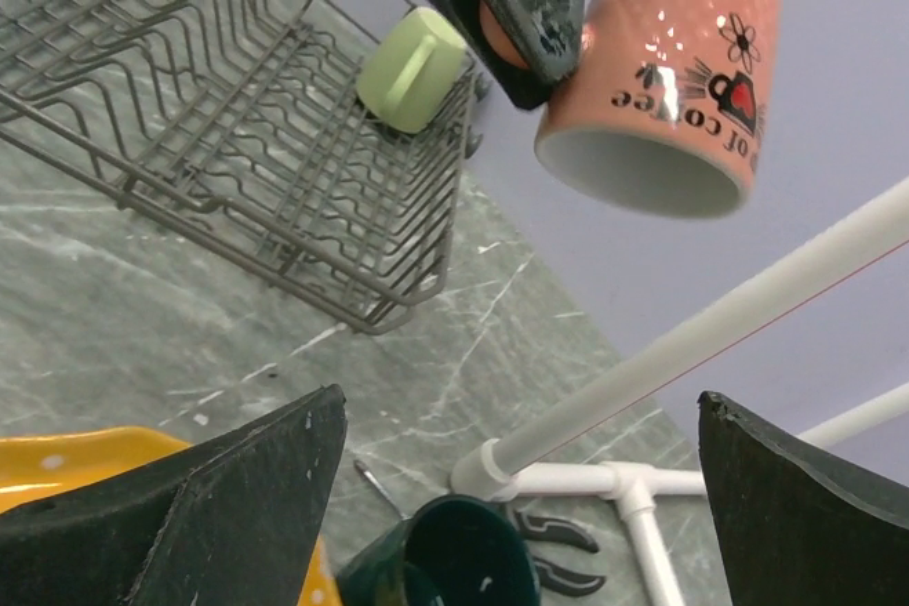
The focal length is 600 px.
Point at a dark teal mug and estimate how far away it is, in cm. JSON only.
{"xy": [462, 580], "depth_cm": 34.7}
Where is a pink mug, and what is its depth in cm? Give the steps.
Pixel: (669, 97)
Endpoints: (561, 81), (764, 115)
Size in the image = √((764 − 561)² + (115 − 81)²) = 206 px
True size ≈ 5.9 cm
Depth = focal length × true size / size in the image = 600 × 5.9 / 206 = 17.2 cm
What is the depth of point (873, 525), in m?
0.070
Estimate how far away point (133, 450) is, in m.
0.263
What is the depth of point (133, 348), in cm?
32.6
